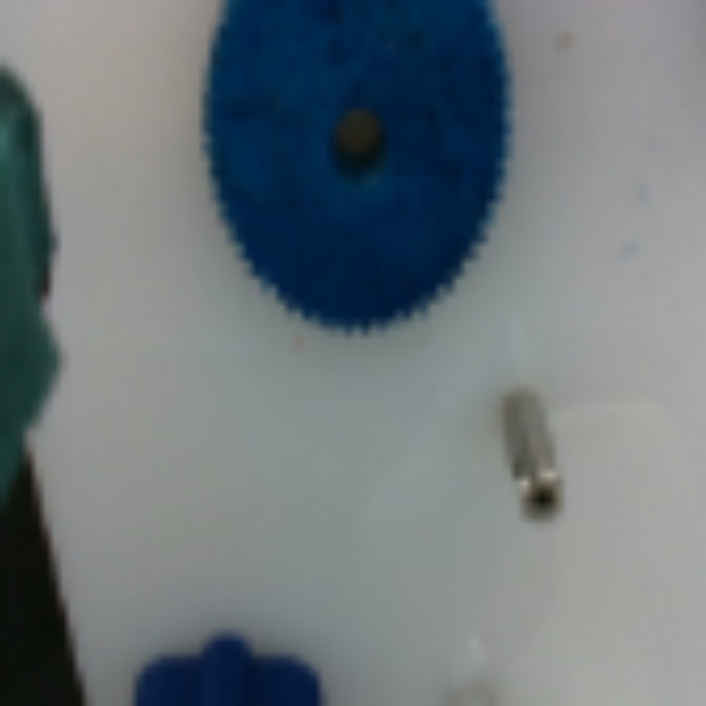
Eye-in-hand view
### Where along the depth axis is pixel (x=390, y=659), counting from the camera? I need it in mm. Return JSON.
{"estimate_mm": 433}

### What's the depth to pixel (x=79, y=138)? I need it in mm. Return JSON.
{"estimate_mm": 313}

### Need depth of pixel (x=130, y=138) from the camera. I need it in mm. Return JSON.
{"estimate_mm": 314}

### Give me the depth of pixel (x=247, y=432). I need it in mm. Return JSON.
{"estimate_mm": 361}

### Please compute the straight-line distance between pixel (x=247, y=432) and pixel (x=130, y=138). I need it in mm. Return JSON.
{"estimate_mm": 175}

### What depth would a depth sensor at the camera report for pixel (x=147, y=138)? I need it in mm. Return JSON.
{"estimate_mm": 314}

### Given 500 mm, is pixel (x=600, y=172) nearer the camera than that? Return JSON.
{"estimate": true}

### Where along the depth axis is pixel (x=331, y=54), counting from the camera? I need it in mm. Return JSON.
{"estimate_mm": 285}

